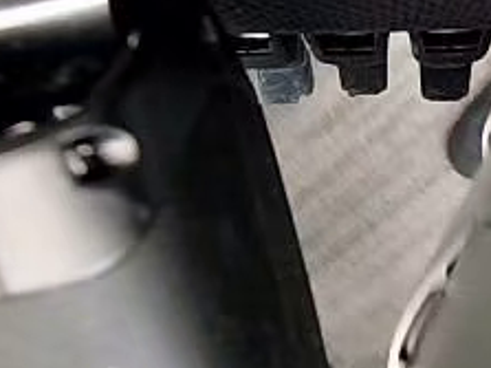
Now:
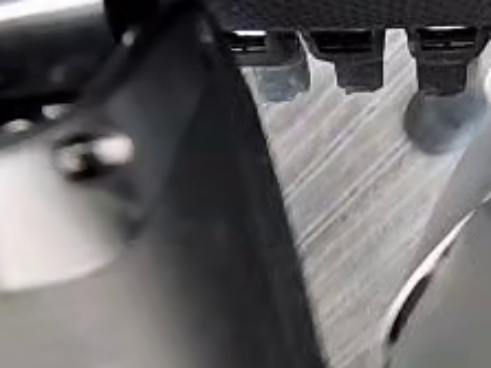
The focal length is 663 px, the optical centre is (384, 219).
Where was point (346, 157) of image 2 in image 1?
[377, 171]
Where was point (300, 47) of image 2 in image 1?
on the gripper
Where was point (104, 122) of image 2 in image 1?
on the gripper
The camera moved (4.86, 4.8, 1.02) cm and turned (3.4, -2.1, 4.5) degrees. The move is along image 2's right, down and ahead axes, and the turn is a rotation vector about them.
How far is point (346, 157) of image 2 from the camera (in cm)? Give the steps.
Match in image 1: (377, 171)
Lens distortion: small
Corrected for the turn = (377, 171) rotated by (-3.4, 2.1, -4.5) degrees = (399, 210)
Shift in x = 399 − 346 = 53 px
Pixels from centre = 399 − 384 = 15 px
Depth = (focal length × move right − pixels from centre × move ahead) ÷ shift = (663 × 4.86 − 15 × 1.02) ÷ 53 = (3222.18 − 15.3) ÷ 53 = 3206.88 ÷ 53 = 60.5 cm
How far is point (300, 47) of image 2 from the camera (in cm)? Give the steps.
Match in image 1: it moves with the camera, so can't triangulate
Depth by eye ≈ 11.7 cm
